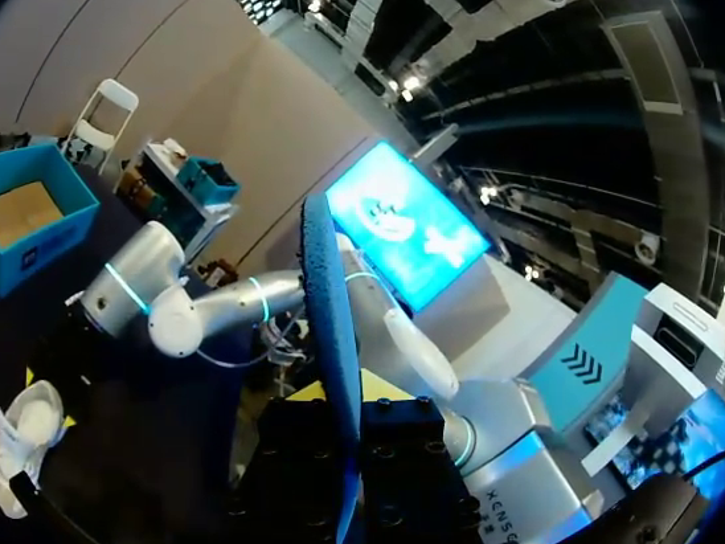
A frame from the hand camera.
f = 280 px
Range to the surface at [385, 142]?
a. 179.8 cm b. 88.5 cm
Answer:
a. 179.8 cm
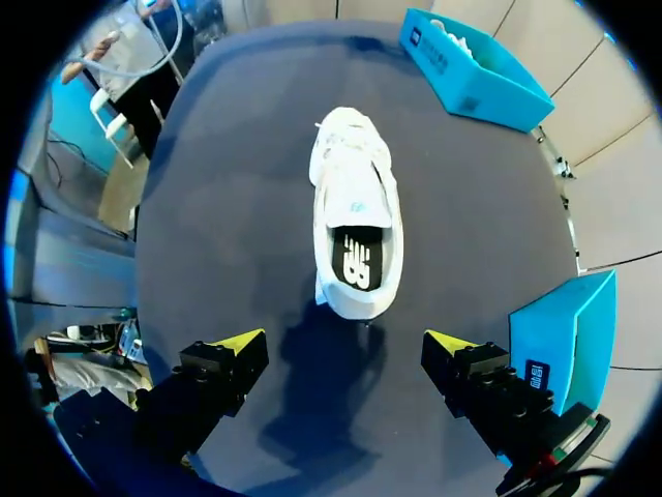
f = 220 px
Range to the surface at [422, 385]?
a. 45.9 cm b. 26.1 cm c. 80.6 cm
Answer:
b. 26.1 cm
